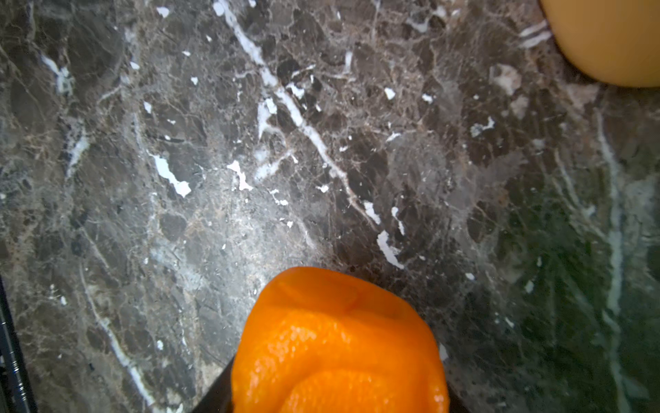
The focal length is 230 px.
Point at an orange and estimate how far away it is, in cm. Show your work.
Location: (351, 334)
Edges: (240, 340), (434, 340)
Apparent span = 434 - 240 = 194 px
Real span: about 5.8 cm
Depth = focal length * real span / apparent span = 230 * 5.8 / 194 = 6.9 cm
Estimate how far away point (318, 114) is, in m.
0.131
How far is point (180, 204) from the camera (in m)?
0.140
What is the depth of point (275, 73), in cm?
13.4
